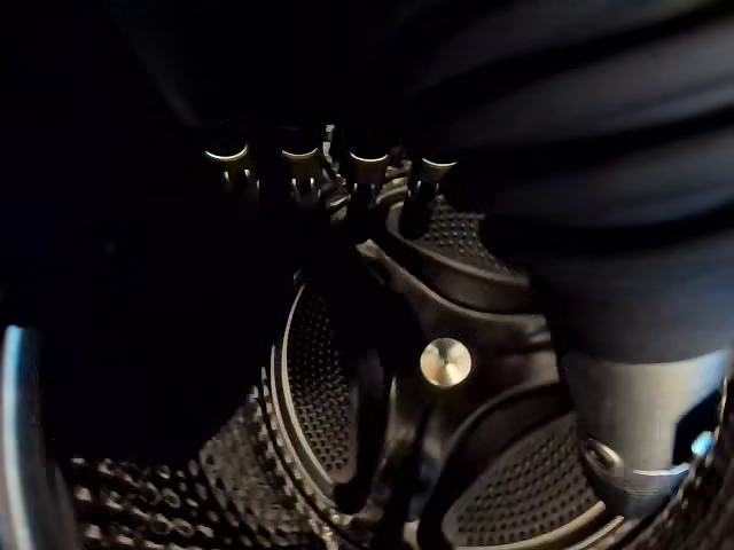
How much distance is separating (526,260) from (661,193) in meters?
0.026

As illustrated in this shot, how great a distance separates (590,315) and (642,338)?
28 mm

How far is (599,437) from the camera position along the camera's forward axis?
10.1 cm

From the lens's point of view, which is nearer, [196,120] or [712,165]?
[712,165]

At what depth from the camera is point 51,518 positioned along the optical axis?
7.2cm

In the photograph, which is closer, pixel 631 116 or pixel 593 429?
pixel 631 116

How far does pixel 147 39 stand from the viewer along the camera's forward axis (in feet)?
0.232

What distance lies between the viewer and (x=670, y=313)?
0.091 m

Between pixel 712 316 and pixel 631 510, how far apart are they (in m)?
0.061

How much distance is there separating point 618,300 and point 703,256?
0.040 metres

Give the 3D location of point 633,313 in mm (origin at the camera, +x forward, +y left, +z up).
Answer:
(85, -64, -7)

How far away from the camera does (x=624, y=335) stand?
9.9cm

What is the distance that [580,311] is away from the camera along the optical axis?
0.084m

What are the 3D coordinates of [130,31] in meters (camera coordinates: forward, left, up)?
(0.070, 0.050, 0.052)

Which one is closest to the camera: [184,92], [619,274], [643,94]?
[643,94]

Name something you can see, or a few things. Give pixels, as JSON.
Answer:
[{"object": "dark drum", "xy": [311, 391]}]

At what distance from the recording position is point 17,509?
0.287 feet

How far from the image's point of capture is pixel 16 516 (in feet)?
0.285
